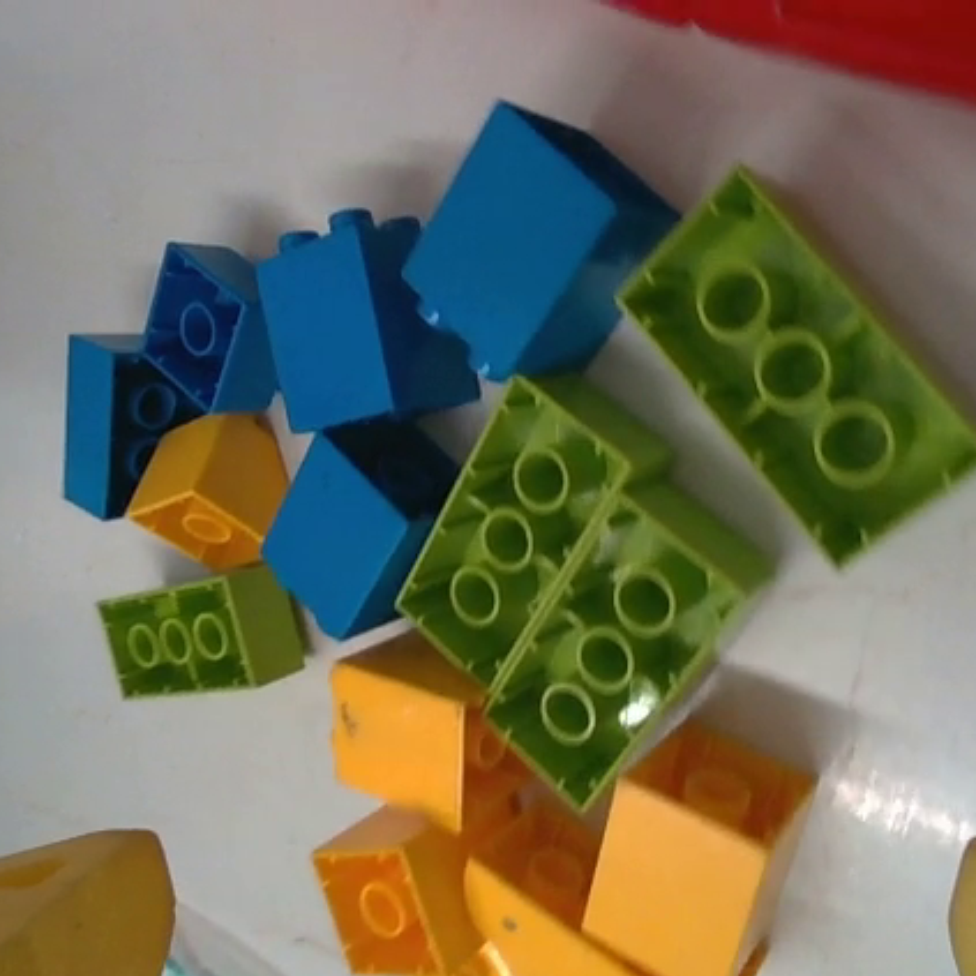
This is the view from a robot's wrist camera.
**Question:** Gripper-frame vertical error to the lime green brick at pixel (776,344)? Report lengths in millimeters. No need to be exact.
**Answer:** Up 35mm

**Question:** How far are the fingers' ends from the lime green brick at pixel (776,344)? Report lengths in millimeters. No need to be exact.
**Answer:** 98mm

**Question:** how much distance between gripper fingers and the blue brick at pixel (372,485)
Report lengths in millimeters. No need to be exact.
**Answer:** 119mm

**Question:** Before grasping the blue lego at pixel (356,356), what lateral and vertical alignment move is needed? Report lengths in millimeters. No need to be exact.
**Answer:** Left 43mm, up 24mm

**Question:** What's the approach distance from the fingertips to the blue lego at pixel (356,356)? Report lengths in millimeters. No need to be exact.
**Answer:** 118mm

